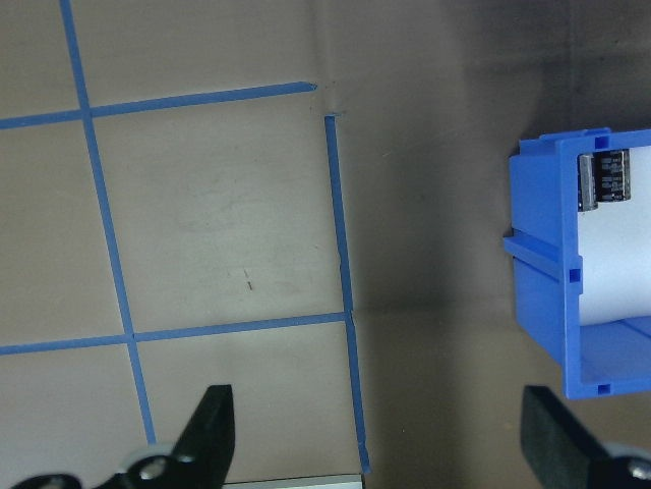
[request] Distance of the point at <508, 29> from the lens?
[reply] Maybe 17.6 inches.
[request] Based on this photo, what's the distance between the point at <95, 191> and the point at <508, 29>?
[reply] 17.3 inches
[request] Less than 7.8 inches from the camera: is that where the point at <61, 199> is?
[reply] No.
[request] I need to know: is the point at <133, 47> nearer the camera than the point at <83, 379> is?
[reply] Yes.
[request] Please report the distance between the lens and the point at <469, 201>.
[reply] The camera is 18.8 inches from the point at <469, 201>.
